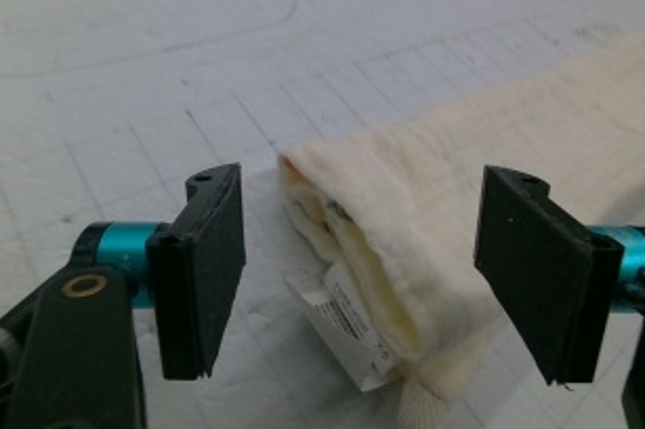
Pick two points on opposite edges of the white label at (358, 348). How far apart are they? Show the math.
Real size ~ 2.8 cm
Opposite edges: (323, 288), (381, 386)
Size in pixels = sqrt((381 - 323)**2 + (386 - 288)**2) = 114 px
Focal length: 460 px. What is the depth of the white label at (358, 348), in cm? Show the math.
Distance from the camera = focal length * real size / size in pixels = 460 * 2.8 / 114 = 11.3 cm
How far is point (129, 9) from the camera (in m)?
0.184
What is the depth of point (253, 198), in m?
0.144
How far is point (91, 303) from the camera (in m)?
0.063
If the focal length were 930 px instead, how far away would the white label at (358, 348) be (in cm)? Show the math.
Distance from the camera = focal length * real size / size in pixels = 930 * 2.8 / 114 = 22.8 cm
